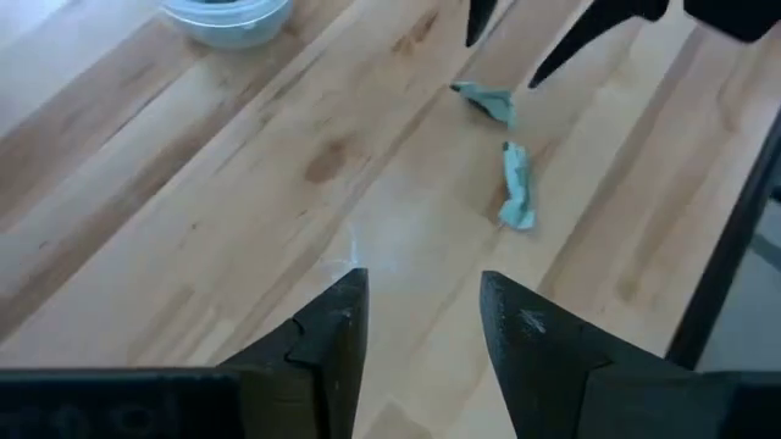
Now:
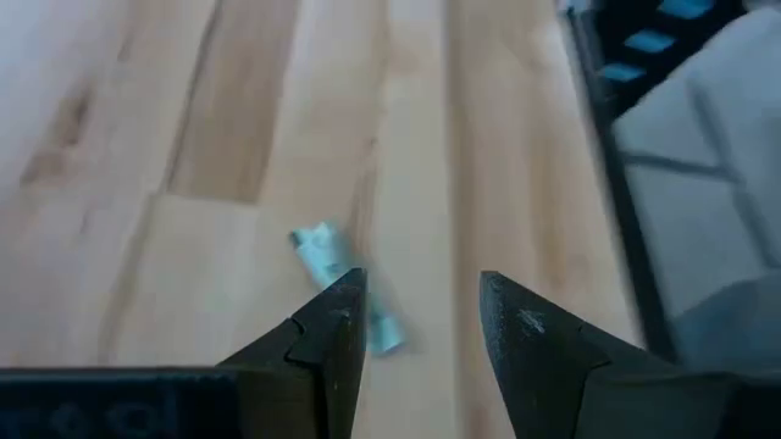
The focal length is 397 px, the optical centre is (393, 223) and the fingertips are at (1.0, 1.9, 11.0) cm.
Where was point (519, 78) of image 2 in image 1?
[707, 128]
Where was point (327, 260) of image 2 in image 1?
[518, 164]
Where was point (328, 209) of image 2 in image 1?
[530, 139]
